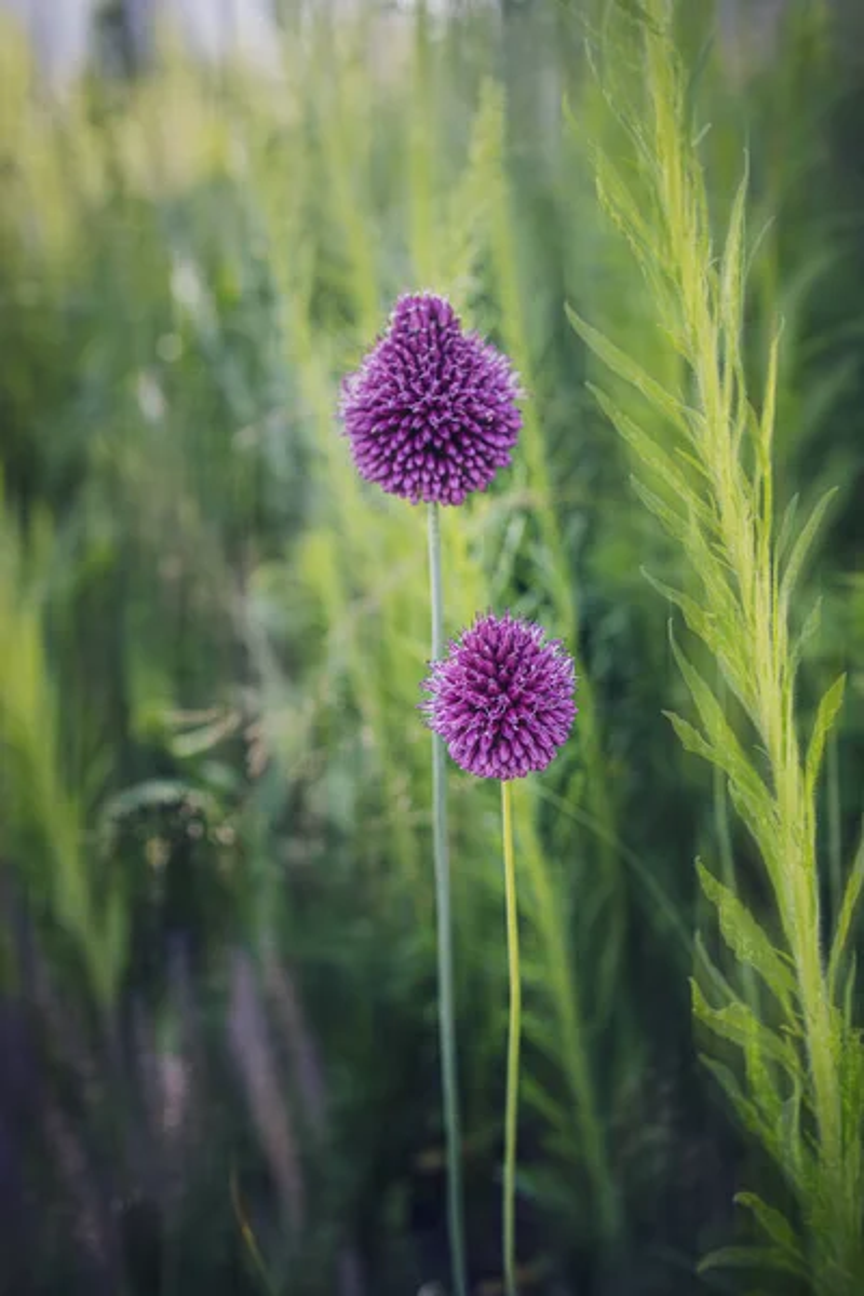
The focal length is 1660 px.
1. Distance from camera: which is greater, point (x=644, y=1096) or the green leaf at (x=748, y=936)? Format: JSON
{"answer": "point (x=644, y=1096)"}
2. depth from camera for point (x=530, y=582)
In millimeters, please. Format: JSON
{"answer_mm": 339}
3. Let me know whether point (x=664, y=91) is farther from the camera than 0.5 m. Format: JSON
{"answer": false}
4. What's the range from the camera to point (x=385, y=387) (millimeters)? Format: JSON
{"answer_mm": 279}
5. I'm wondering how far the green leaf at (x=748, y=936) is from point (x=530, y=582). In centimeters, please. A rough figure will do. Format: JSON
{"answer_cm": 11}
